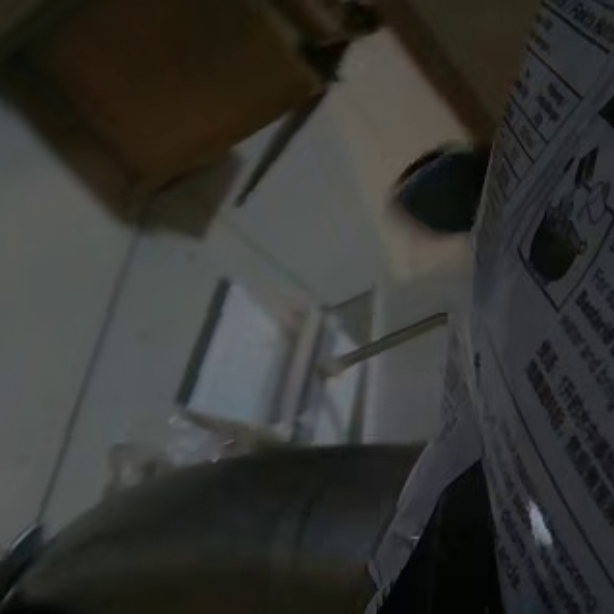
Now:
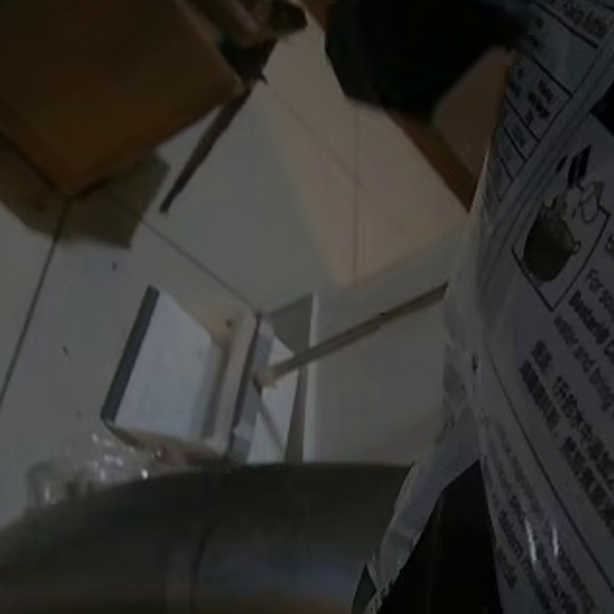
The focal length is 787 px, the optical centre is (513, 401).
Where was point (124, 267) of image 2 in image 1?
[200, 258]
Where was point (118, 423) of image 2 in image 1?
[192, 409]
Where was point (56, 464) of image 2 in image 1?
[136, 446]
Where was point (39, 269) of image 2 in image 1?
[123, 259]
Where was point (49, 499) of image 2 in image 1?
[127, 480]
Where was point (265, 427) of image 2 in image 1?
[328, 415]
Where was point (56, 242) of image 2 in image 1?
[139, 233]
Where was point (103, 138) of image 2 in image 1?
[186, 134]
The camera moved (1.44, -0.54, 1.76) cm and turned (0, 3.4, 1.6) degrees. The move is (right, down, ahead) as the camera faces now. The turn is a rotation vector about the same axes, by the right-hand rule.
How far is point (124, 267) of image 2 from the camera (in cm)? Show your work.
In image 1: (200, 258)
Lens distortion: small
Without the rotation = (200, 258) rotated by (0, -3.4, -1.6) degrees = (141, 264)
Disparity in x = 141 - 124 = 17 px
Pixels from centre = 141 - 513 = -372 px
Depth = (focal length · move right - pixels from centre · move ahead) / disparity = (787 · 1.44 - (-372) · 1.76) / 17 = (1133.28 - (-654.72)) / 17 = 1788 / 17 = 105.2 cm
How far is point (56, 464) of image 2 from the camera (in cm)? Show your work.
In image 1: (136, 446)
Lens distortion: small
Without the rotation = (136, 446) rotated by (0, -3.4, -1.6) degrees = (78, 459)
Disparity in x = 78 - 56 = 22 px
Pixels from centre = 78 - 513 = -435 px
Depth = (focal length · move right - pixels from centre · move ahead) / disparity = (787 · 1.44 - (-435) · 1.76) / 22 = (1133.28 - (-765.6)) / 22 = 1898.88 / 22 = 86.3 cm
